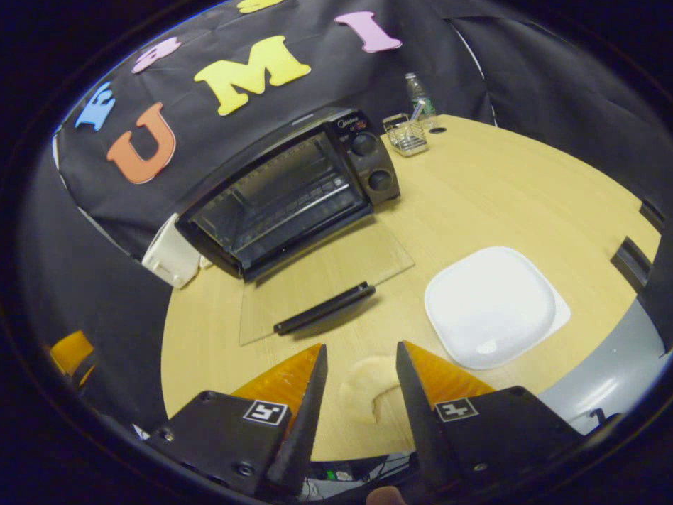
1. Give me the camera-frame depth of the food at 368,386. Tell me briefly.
The depth is 20.1 cm.
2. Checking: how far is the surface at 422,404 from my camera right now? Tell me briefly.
6.9 cm or so.
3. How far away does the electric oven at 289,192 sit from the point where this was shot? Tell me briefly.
Its depth is about 48.4 cm.
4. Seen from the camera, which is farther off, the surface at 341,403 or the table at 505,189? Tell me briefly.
The table at 505,189, by depth.
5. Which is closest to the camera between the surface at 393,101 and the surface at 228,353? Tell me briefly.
Should be the surface at 228,353.
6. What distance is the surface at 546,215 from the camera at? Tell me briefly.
21.8 cm or so.
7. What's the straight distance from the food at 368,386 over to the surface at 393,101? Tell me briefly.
About 96.4 cm apart.
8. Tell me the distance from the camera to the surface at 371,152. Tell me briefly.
30.8 cm.
